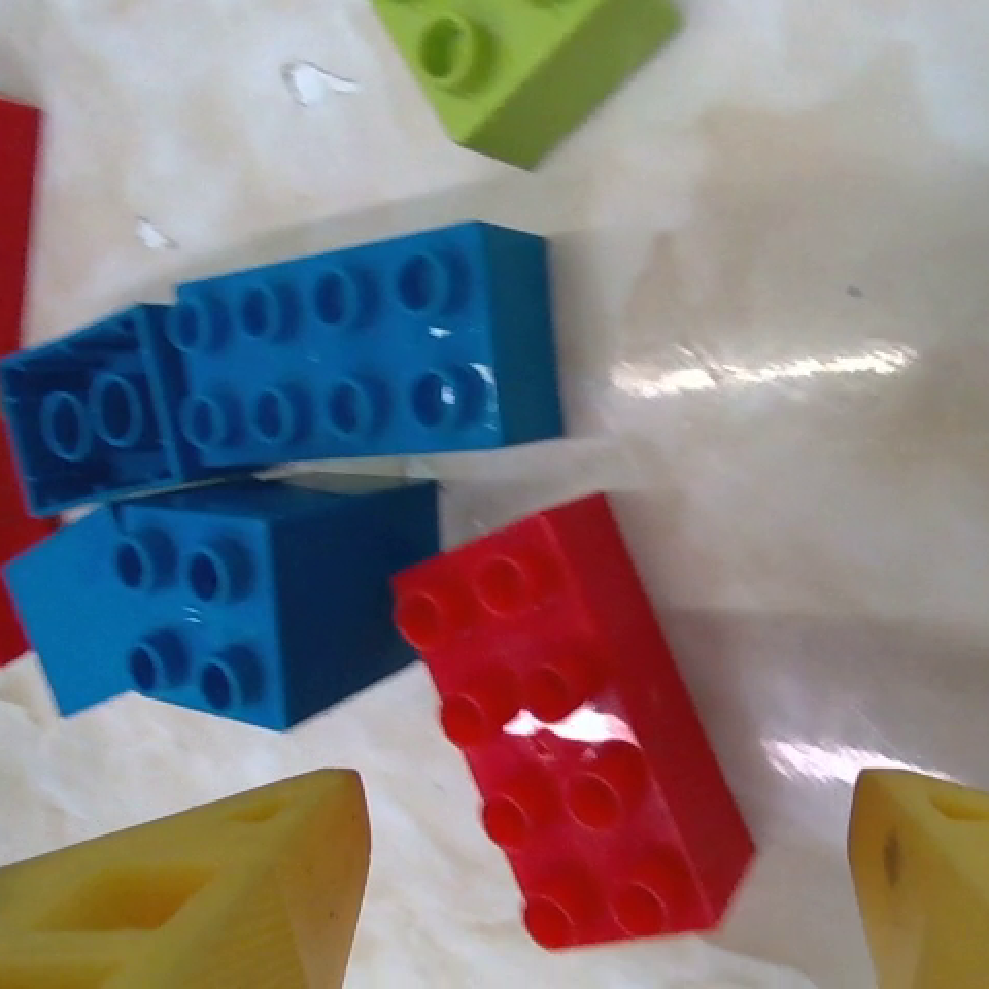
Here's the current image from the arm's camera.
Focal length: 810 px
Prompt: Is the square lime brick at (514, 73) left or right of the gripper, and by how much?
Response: 1.2 cm left

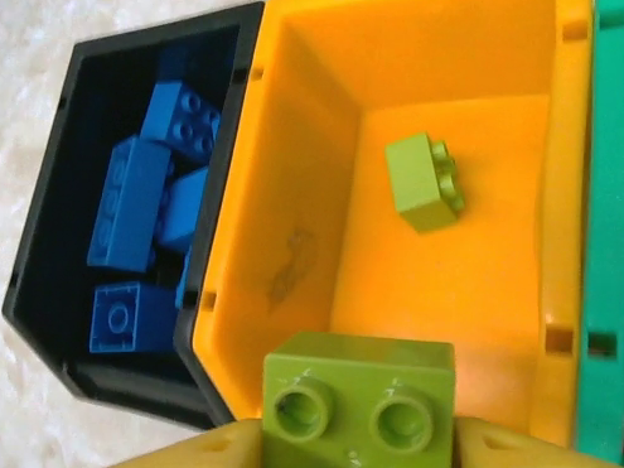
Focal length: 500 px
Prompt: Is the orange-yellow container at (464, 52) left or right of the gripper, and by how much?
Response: 4.4 cm right

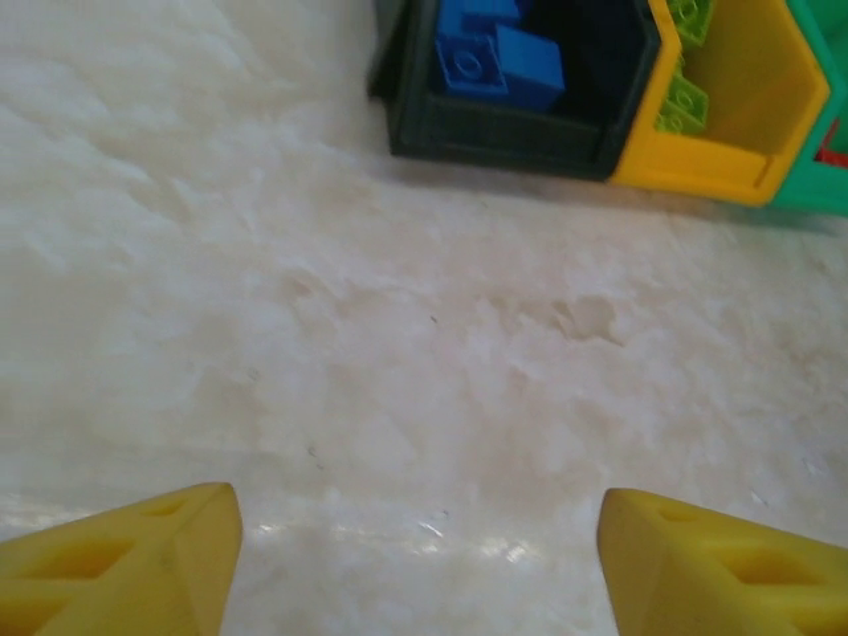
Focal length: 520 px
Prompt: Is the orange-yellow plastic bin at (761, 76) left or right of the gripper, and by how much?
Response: 20.4 cm right

